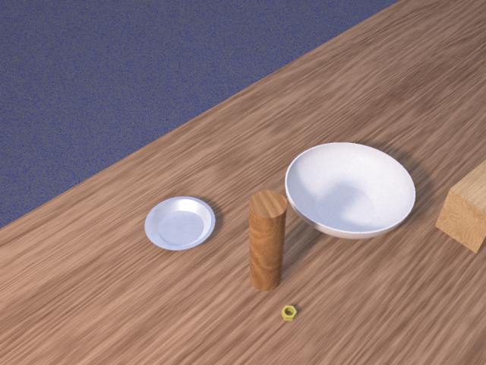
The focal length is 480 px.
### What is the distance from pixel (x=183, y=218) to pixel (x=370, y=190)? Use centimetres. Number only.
17.2

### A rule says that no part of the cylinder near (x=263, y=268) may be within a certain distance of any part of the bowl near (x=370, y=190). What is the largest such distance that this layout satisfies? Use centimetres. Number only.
3.6

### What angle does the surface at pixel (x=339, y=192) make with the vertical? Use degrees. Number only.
90

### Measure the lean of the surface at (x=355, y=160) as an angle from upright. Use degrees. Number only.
42

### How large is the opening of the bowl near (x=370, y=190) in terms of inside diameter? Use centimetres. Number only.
10.7

